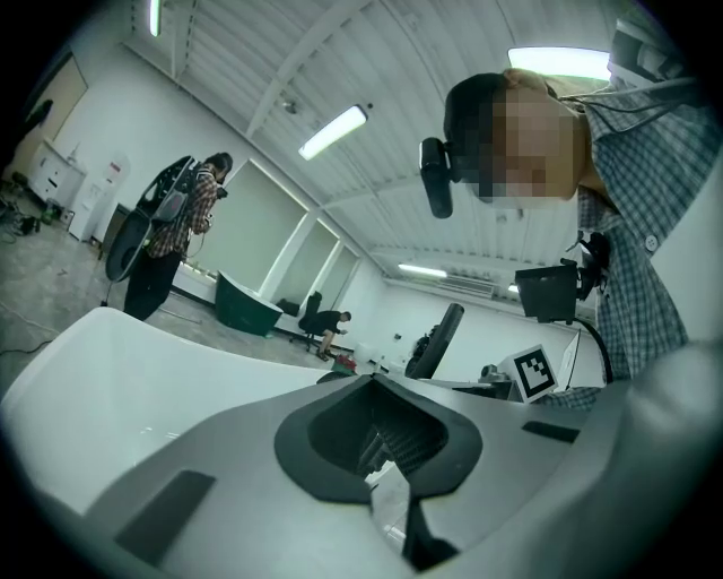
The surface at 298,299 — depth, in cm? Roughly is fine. 381 cm
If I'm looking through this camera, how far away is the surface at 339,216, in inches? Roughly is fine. 147 in
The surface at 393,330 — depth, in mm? 4876 mm
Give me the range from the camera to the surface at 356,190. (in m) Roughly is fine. 2.86 m
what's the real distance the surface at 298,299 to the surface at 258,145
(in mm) 3243 mm
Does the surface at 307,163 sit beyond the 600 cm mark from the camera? No
